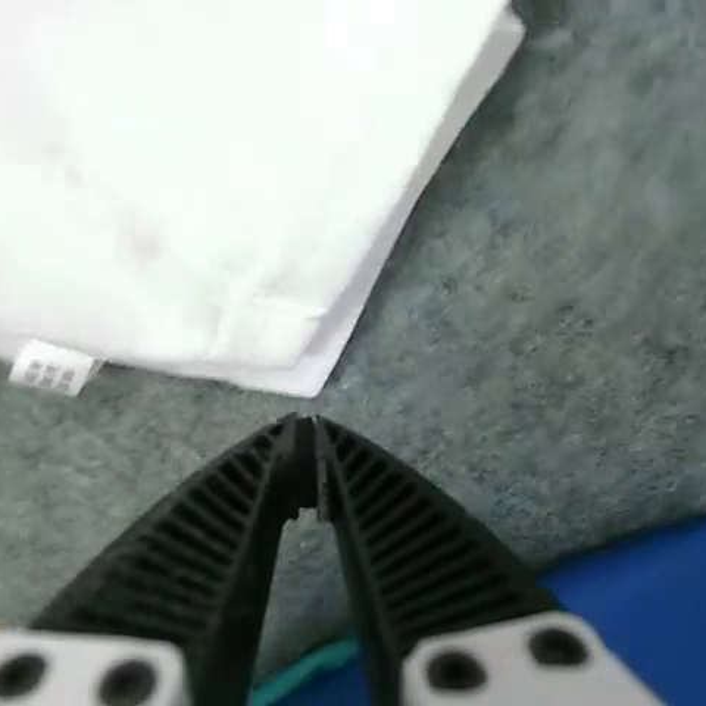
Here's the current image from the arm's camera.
**Before I go further, how long is the small tag?**
Roughly 0.016 m

**How much distance separates the camera from the small tag?**
Roughly 0.151 m

